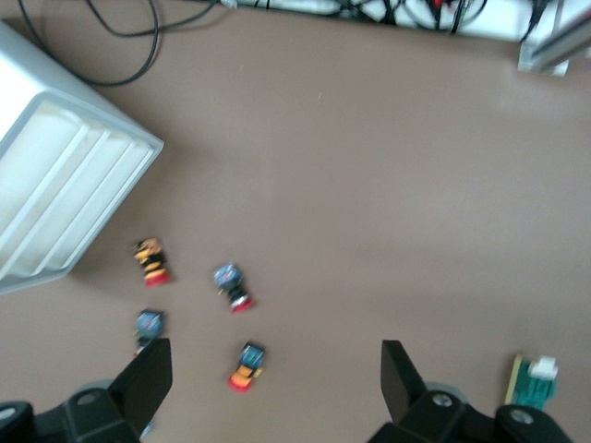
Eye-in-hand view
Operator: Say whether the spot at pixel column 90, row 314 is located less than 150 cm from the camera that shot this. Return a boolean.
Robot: True
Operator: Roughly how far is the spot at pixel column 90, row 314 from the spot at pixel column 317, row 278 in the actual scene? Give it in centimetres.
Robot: Approximately 39.7 cm.
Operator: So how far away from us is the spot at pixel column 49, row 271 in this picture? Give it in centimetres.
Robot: Approximately 56.5 cm.
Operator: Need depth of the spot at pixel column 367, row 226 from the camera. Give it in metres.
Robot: Approximately 0.610 m.
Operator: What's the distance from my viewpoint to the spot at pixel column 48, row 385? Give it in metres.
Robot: Approximately 0.620 m.
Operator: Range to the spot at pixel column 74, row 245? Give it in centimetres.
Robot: Approximately 57.8 cm.
